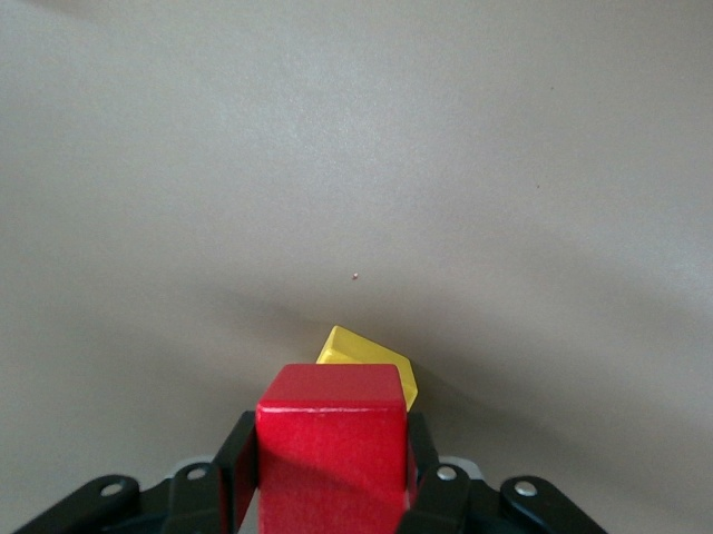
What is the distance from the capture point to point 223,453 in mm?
127

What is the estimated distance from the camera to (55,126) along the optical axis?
24.1 centimetres

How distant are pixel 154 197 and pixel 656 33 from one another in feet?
0.95

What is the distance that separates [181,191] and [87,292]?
3.26 inches

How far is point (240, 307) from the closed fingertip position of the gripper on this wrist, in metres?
0.12

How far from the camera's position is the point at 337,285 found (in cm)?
25.1

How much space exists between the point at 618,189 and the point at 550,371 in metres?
0.11

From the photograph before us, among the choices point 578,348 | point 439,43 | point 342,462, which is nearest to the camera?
point 342,462

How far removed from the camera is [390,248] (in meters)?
0.25

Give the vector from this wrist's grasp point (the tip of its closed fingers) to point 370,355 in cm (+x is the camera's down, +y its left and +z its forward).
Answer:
(-1.8, -1.6, 6.4)

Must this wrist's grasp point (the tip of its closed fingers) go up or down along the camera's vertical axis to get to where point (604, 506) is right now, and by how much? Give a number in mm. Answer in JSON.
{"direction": "down", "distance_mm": 85}

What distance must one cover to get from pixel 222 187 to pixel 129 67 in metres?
0.08

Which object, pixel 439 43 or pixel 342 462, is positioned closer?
pixel 342 462

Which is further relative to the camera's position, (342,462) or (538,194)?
(538,194)

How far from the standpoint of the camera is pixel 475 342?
0.25m

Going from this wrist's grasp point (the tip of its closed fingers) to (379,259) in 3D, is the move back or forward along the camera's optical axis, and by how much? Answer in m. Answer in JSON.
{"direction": "forward", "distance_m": 0.084}

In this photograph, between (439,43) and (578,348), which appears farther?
(578,348)

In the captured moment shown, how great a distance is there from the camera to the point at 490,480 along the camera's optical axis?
0.872 ft

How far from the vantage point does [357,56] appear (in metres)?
0.23

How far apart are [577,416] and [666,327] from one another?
74mm

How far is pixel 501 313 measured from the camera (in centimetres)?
25.2

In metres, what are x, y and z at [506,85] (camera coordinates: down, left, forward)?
(-0.102, -0.080, 0.235)

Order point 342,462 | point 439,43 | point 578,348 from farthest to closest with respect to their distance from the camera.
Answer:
point 578,348 > point 439,43 > point 342,462

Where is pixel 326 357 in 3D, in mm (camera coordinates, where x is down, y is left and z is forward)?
(41, 16, 208)

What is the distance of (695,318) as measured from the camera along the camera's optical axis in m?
0.25

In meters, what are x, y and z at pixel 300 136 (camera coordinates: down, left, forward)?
(-0.076, 0.033, 0.240)

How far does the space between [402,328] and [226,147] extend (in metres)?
0.14
